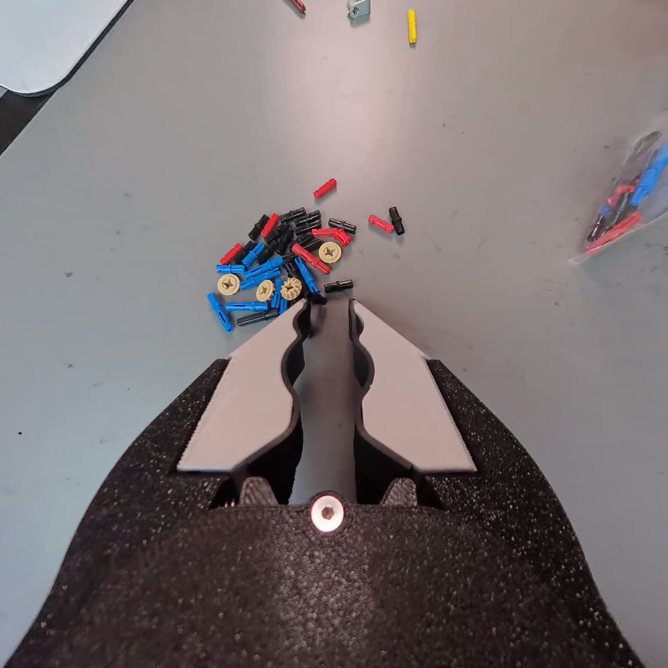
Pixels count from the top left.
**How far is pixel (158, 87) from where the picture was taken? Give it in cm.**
19.0 centimeters

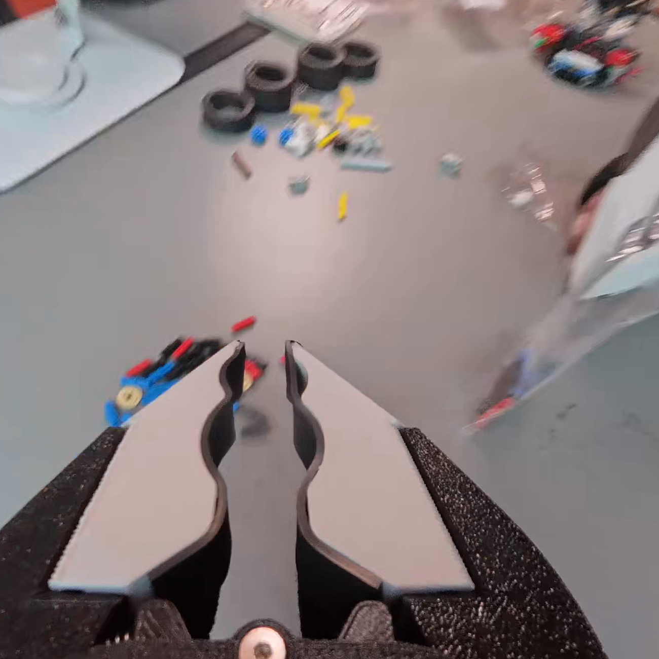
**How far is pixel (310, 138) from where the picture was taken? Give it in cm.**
36.4 centimeters

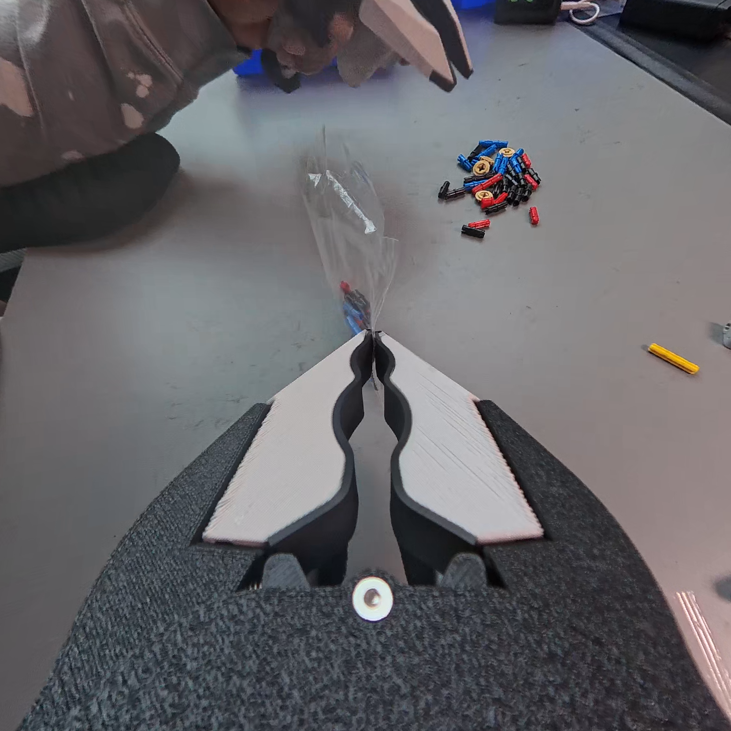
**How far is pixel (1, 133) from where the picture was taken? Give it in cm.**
25.9 centimeters

